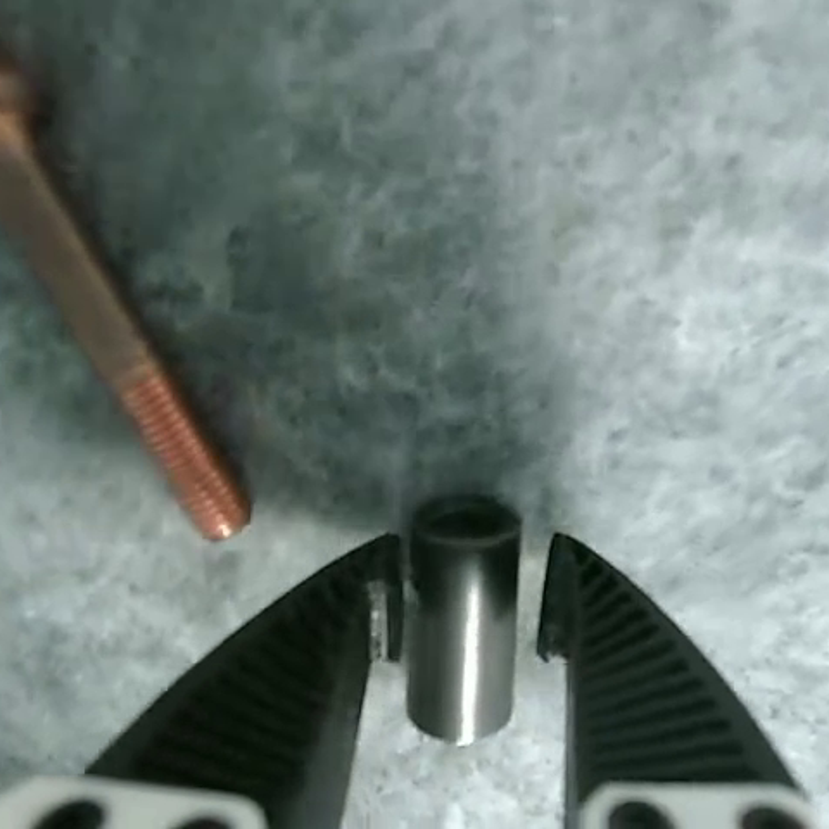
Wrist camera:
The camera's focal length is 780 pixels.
Compute the real length of the dark sleeve. Use inches. Answer in a sentence.
In real life, the dark sleeve is about 1.5 inches long.
Determine the physical width of the dark sleeve. Use inches. Answer in a sentence.
The dark sleeve has a width of 0.6 inches.
What's the range from the camera to the dark sleeve (inches)? Answer in a sentence.
Measured from the camera, the dark sleeve is 4.4 inches away.
